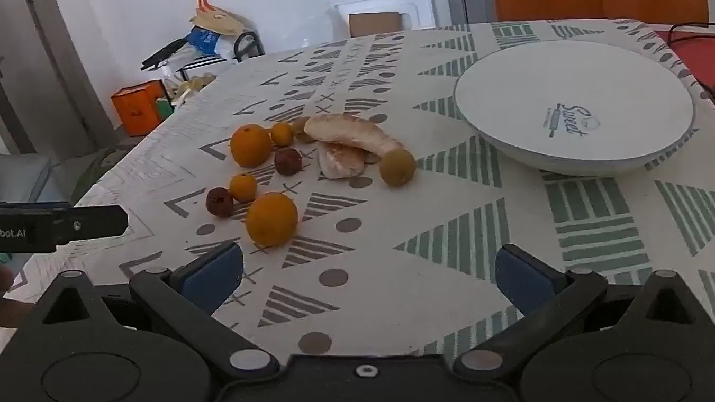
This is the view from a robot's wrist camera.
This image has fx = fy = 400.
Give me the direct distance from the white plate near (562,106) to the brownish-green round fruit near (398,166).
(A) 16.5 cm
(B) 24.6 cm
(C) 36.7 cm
(A) 16.5 cm

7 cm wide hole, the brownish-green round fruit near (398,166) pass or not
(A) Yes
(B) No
(A) Yes

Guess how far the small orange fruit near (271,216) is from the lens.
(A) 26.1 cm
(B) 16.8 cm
(A) 26.1 cm

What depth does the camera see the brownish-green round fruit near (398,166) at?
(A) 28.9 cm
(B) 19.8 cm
(A) 28.9 cm

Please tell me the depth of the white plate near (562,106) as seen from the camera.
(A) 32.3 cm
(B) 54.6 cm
(A) 32.3 cm

